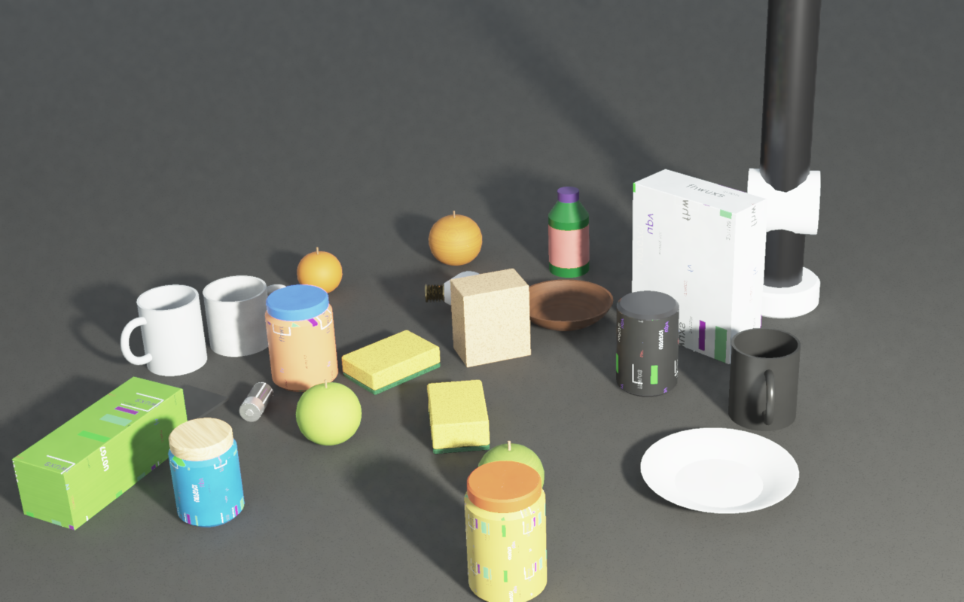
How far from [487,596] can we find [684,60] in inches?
71.23

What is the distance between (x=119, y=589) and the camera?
1406 mm

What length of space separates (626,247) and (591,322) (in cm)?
28.9

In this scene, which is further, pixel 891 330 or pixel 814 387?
pixel 891 330

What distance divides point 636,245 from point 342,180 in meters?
0.73

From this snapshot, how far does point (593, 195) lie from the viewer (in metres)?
2.29

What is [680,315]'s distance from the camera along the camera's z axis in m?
1.80

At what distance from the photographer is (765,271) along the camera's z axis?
6.162ft

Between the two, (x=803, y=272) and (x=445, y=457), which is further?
(x=803, y=272)

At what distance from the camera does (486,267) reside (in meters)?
2.06

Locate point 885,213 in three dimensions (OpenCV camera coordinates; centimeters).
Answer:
(61.7, -13.4, 217.9)

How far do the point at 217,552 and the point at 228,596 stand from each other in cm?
7.6

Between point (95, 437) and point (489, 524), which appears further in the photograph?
point (95, 437)

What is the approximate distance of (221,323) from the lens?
1.82 metres

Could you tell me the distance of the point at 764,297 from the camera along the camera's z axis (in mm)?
1867

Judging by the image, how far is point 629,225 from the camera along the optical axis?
2.17m

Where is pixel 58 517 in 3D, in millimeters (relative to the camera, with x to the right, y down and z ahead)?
(-447, 229, 1503)

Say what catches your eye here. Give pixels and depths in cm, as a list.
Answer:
- box (490, 317): 176.9 cm
- sponge (458, 417): 160.6 cm
